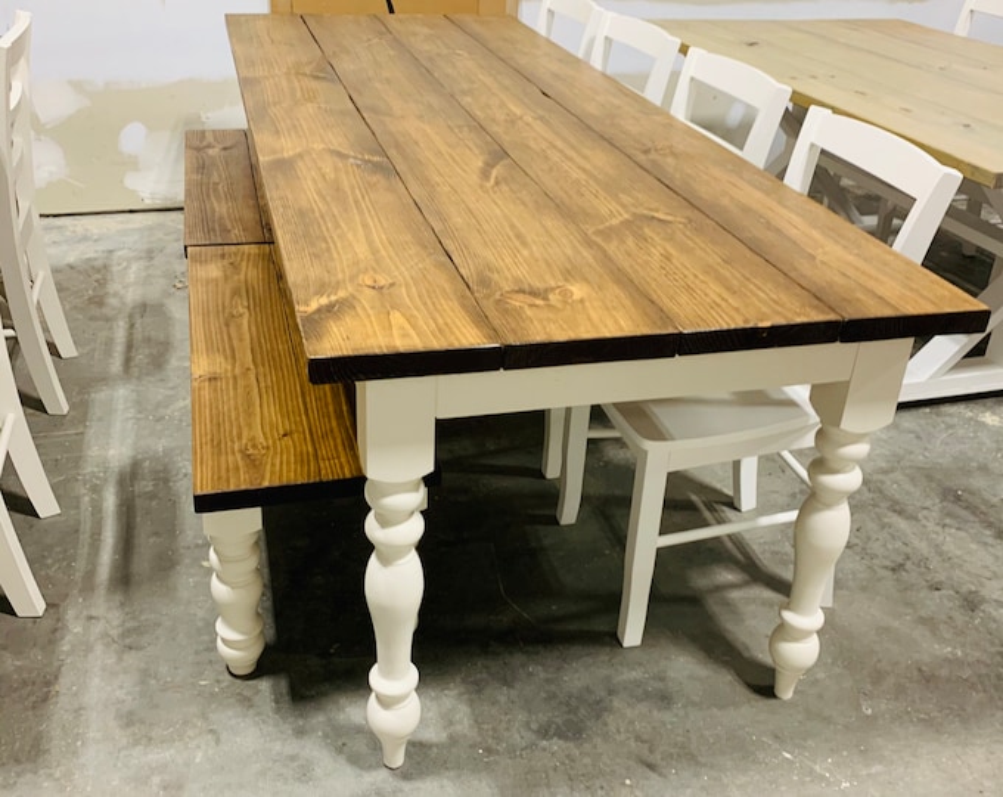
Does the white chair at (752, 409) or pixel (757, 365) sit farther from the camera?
The white chair at (752, 409).
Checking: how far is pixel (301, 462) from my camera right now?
2.39 m.
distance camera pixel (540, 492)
3.22 m.
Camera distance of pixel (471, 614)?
2.84 m.
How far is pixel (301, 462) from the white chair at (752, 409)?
0.83 m.
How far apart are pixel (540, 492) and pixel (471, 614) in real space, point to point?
0.46 m.
